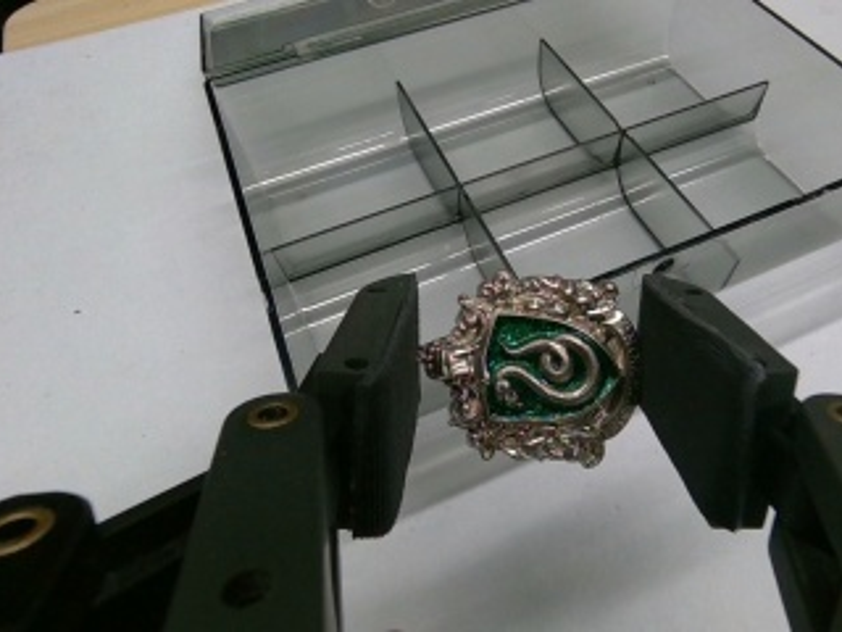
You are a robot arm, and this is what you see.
The real-world width of the silver crest badge is close to 3.5 cm.
The segment joining the box at (561, 198) and the silver crest badge at (535, 367) has a length of 12.1 cm.
From the viewpoint of this photo, the box is 19.9 cm away.
